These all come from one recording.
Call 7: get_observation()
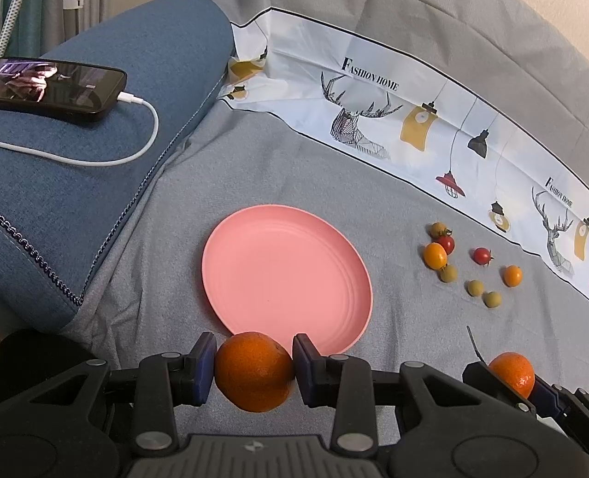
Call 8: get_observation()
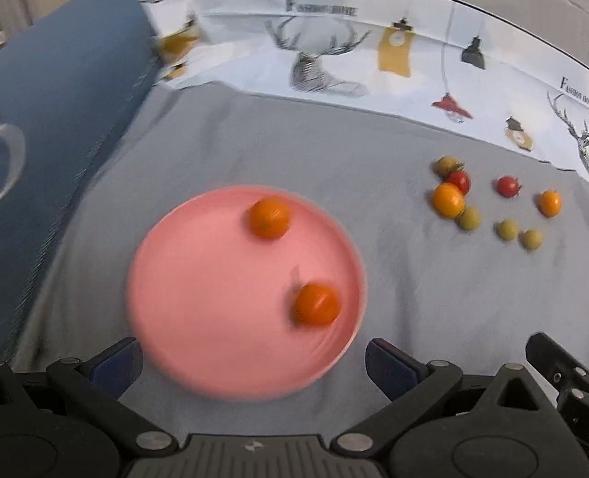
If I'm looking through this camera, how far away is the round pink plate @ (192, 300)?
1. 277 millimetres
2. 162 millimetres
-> 1.
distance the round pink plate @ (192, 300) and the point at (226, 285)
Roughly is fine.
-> 33 millimetres.
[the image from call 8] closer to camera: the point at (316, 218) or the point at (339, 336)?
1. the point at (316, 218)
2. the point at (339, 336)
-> 2.
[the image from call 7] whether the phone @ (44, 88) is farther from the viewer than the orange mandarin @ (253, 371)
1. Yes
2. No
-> 1.
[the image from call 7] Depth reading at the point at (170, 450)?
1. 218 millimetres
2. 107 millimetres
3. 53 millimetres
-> 3.
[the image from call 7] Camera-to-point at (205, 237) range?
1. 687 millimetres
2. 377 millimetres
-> 2.
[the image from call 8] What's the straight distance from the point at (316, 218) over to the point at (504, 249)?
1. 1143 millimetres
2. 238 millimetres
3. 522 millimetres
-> 2.
